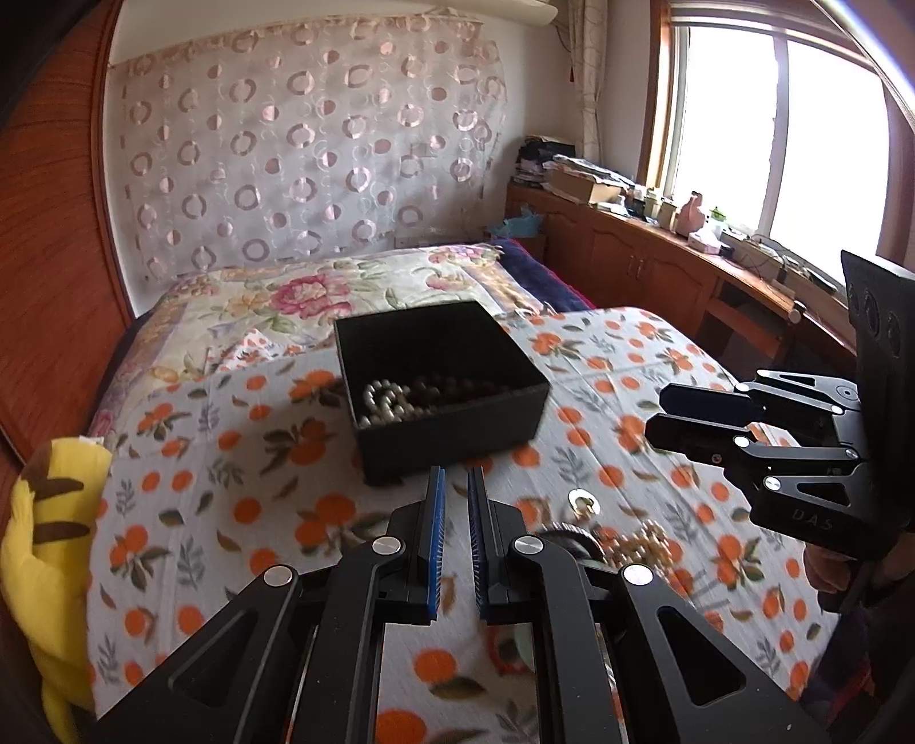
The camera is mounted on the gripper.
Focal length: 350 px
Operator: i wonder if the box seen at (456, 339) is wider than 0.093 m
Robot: yes
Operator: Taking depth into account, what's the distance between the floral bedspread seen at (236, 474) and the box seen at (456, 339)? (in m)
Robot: 0.216 m
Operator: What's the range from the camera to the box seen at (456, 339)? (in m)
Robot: 0.315 m
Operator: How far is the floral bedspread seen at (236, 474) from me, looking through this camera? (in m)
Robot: 0.213 m
